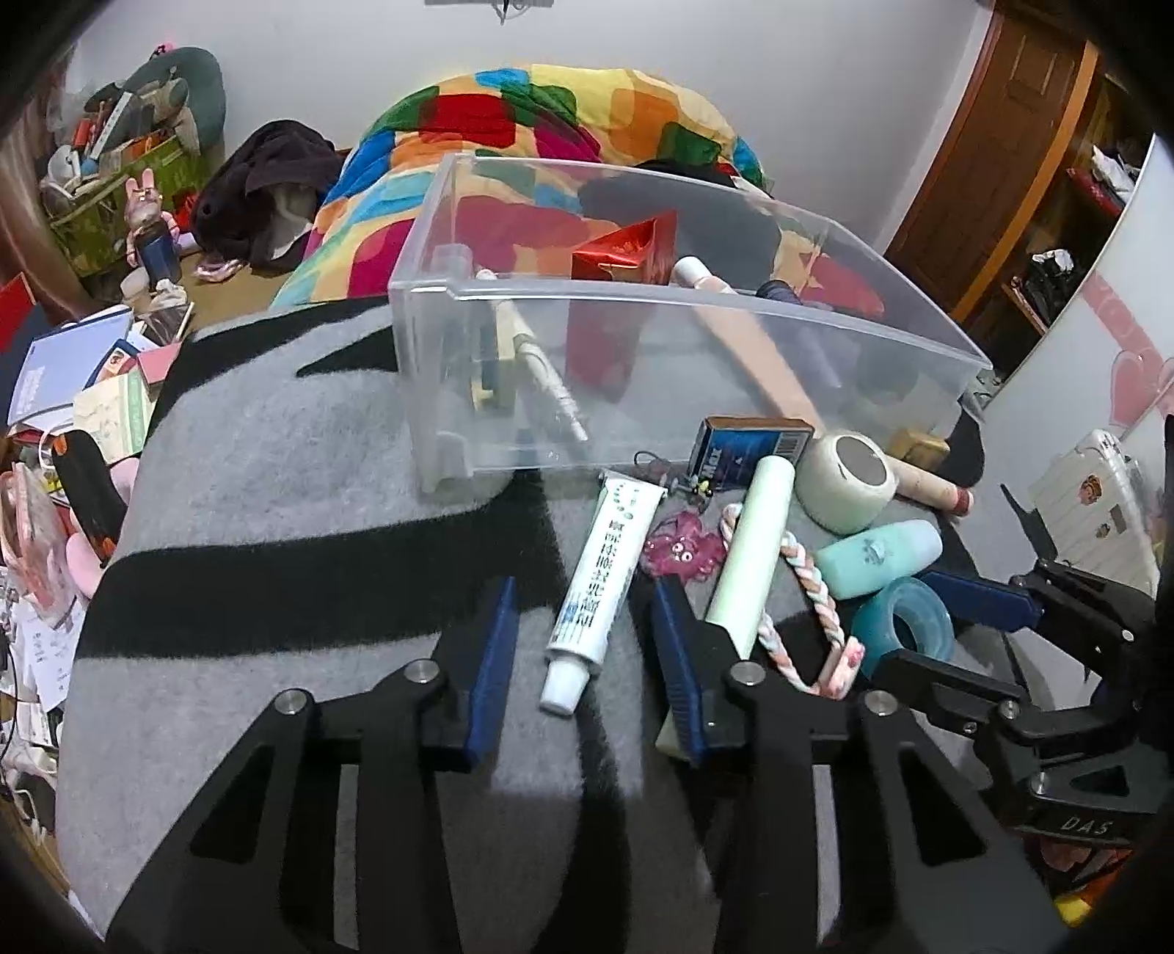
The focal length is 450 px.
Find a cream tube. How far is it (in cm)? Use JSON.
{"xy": [625, 508], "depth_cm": 14.1}
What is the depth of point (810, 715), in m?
0.065
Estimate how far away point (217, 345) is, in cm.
17.2
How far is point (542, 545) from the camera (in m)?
0.139
